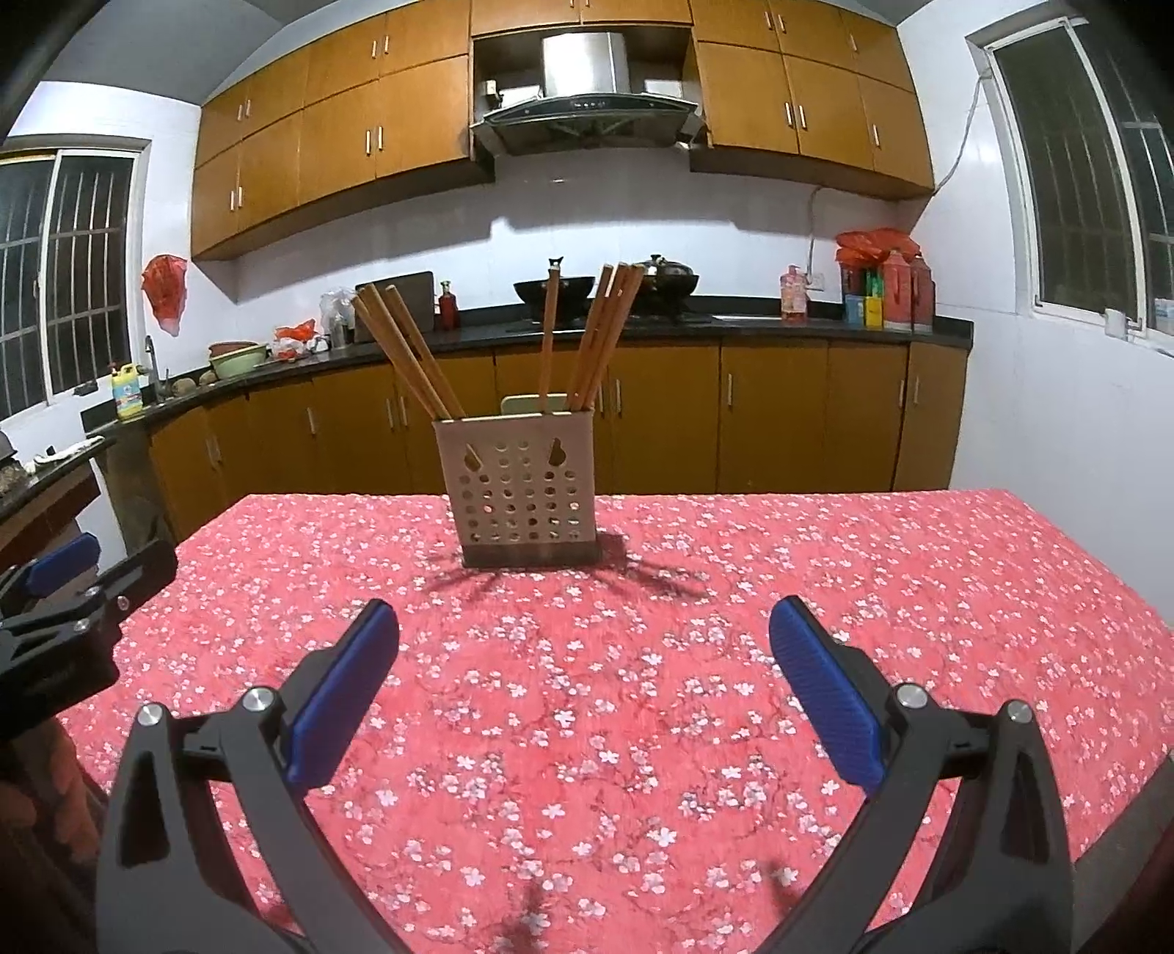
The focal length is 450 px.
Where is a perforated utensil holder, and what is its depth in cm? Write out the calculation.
Position in the image: (519, 475)
Edges: (448, 494), (593, 487)
Size in the image = √((593 - 448)² + (494 - 487)²) = 145 px
True size ≈ 12.8 cm
Depth = focal length · true size / size in the image = 450 · 12.8 / 145 = 39.7 cm
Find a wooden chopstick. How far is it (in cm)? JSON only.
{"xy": [368, 306], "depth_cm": 29.6}
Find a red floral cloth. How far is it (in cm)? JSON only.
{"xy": [593, 759], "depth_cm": 21.8}
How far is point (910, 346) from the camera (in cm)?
137.0
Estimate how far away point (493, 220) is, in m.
1.79
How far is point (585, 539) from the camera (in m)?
0.41
